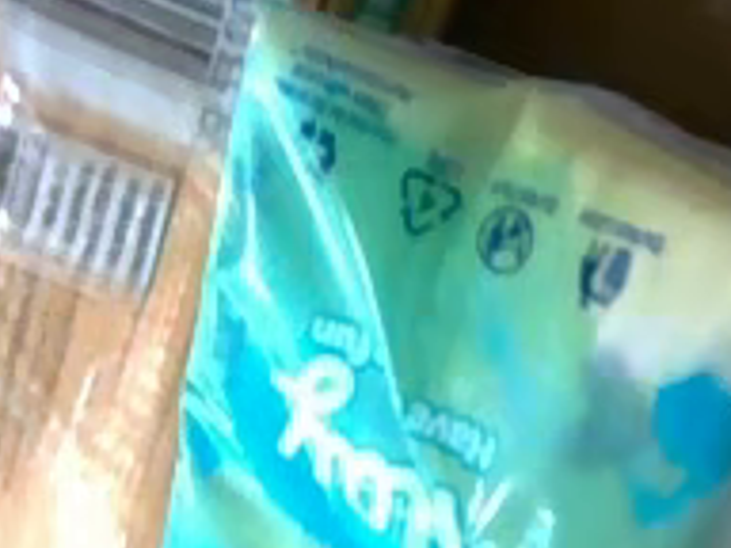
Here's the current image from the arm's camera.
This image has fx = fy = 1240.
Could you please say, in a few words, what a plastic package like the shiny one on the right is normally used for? Holding and protecting a product
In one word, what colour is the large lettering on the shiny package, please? White
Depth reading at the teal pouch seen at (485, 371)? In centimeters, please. ~8.2cm
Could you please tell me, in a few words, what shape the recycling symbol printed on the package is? A rounded triangle
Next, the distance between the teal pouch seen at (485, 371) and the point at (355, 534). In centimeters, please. ~1.9cm
